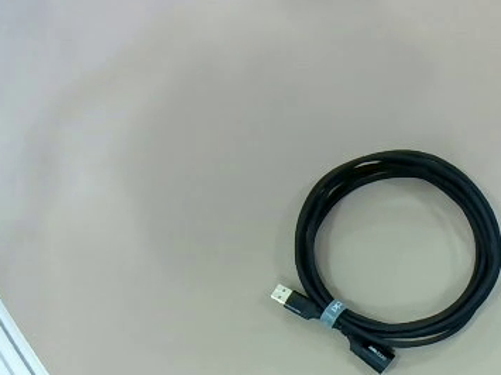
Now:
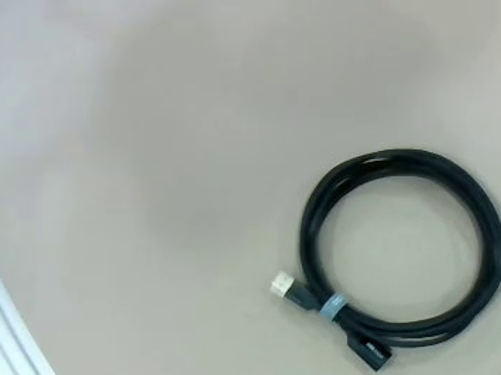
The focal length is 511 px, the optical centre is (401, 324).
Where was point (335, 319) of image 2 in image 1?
[335, 325]
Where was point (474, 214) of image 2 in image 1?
[469, 212]
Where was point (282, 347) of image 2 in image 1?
[287, 358]
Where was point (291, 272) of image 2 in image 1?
[289, 284]
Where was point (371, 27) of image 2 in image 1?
[348, 36]
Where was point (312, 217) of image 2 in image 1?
[307, 225]
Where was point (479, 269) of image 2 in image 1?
[475, 266]
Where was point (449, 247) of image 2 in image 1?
[443, 244]
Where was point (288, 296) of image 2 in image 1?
[287, 307]
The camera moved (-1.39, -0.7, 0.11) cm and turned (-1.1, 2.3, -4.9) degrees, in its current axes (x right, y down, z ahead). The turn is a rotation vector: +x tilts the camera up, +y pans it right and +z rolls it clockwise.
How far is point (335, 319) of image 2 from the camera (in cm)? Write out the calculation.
Match in image 1: (335, 325)
Lens distortion: small
Without the rotation = (335, 325) rotated by (1.1, -2.3, 4.9) degrees = (315, 309)
Disparity in x = 315 - 335 = -20 px
Pixels from centre = 315 - 401 = -86 px
Depth = (focal length * move right - pixels from centre * move ahead) / disparity = (511 * (-1.39) - (-86) * 0.11) / (-20) = (-710.29 - (-9.46)) / (-20) = -700.83 / (-20) = 35.0 cm
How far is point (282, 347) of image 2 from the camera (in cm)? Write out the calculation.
Match in image 1: (287, 358)
Lens distortion: small
Without the rotation = (287, 358) rotated by (1.1, -2.3, 4.9) degrees = (263, 338)
Disparity in x = 263 - 282 = -19 px
Pixels from centre = 263 - 401 = -138 px
Depth = (focal length * move right - pixels from centre * move ahead) / disparity = (511 * (-1.39) - (-138) * 0.11) / (-19) = (-710.29 - (-15.18)) / (-19) = -695.11 / (-19) = 36.6 cm
